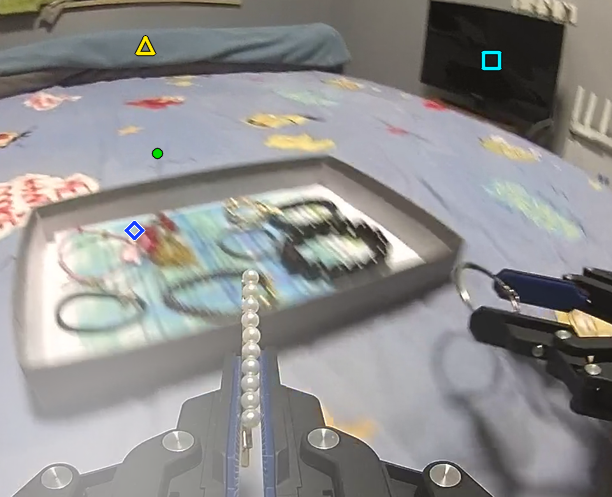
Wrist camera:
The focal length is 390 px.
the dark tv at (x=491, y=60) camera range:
141.0 cm
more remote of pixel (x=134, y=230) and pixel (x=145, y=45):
pixel (x=145, y=45)
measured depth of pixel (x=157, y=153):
47.0 cm
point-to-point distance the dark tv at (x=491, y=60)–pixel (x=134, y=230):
165.9 cm
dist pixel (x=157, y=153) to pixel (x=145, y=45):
79.6 cm
